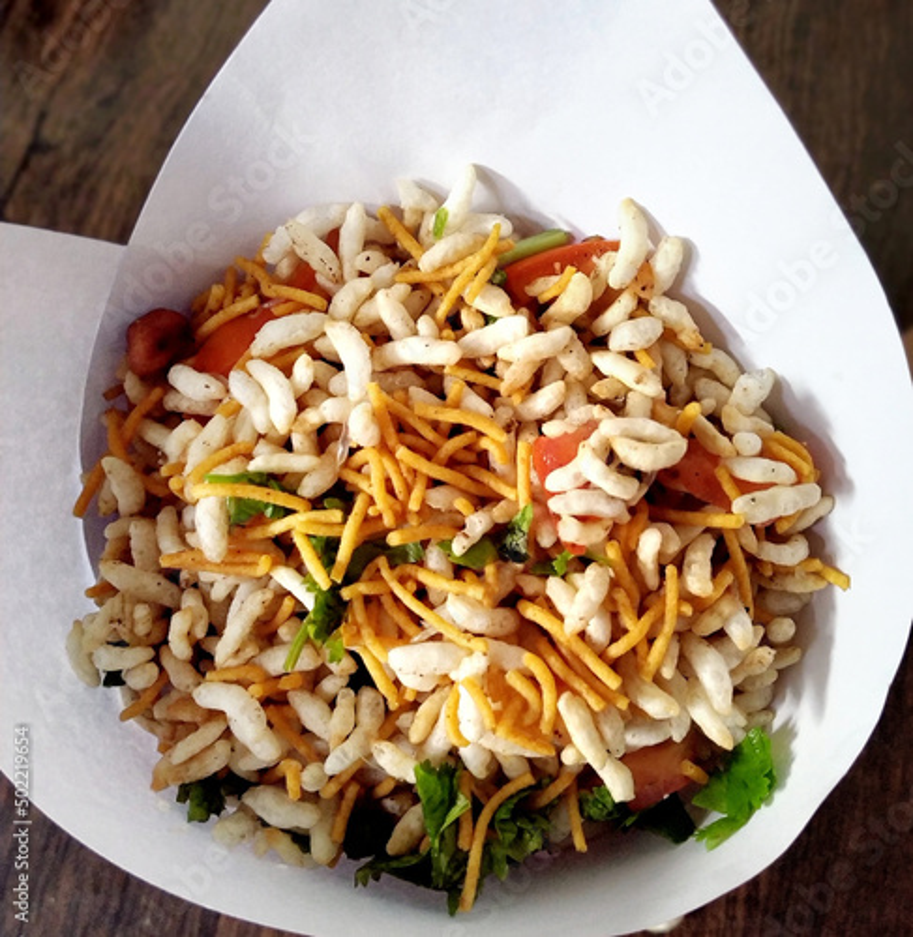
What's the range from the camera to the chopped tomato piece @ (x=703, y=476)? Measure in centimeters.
28.6 cm
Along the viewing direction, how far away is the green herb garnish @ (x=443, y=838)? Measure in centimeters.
28.9 cm
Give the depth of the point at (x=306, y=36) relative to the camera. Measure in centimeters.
29.9 cm
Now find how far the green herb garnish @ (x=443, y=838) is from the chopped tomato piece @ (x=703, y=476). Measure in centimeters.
7.6 cm
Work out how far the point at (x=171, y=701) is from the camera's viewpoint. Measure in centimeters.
29.5 cm
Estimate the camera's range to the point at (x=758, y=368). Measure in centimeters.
29.7 cm
